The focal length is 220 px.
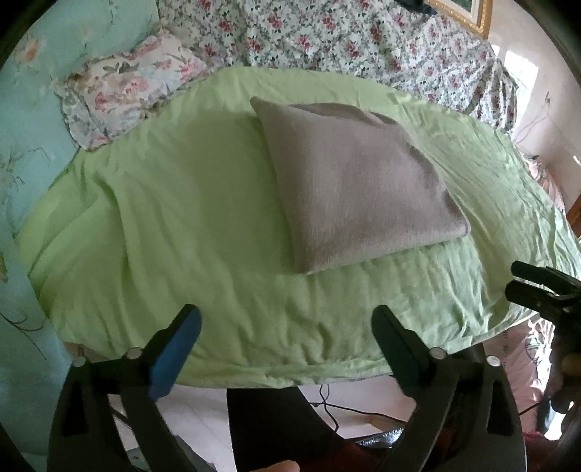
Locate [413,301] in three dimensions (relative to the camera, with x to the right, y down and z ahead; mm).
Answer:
(129, 59, 197)

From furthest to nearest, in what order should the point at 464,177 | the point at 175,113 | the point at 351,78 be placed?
1. the point at 351,78
2. the point at 175,113
3. the point at 464,177

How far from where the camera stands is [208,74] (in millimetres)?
458

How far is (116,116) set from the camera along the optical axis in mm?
311

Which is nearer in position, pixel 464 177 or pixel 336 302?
pixel 336 302

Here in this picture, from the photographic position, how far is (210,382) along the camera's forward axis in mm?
165

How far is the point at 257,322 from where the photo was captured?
18.0cm

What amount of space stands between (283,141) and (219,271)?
0.511 feet

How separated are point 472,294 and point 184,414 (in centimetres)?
100.0

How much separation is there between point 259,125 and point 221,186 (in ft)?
0.549

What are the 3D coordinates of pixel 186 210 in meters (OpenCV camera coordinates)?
(-0.113, -0.038, 0.235)

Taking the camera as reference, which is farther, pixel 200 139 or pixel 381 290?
pixel 200 139

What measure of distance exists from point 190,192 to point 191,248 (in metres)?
0.083

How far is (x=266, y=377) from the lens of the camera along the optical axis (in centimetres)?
18.0

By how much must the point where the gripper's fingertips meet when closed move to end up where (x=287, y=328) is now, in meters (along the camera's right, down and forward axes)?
(0.001, 0.037, 0.049)

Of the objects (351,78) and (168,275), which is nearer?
(168,275)

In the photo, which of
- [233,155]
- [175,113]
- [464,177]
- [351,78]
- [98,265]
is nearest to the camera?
[98,265]

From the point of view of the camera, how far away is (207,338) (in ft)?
0.553

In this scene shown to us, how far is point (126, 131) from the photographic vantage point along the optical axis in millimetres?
341

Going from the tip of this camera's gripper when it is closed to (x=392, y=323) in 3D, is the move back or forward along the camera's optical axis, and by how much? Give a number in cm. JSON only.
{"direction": "back", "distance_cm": 4.5}

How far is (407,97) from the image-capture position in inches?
20.45

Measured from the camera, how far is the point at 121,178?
0.260 m

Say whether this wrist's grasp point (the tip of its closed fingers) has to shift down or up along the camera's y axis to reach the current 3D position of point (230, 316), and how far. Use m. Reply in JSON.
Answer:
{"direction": "down", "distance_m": 0.027}

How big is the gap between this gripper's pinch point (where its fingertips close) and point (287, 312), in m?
0.060

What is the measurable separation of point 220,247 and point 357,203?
139mm

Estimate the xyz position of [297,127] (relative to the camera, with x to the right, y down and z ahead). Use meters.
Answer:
(0.013, -0.136, 0.237)

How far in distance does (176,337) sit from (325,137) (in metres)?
0.240
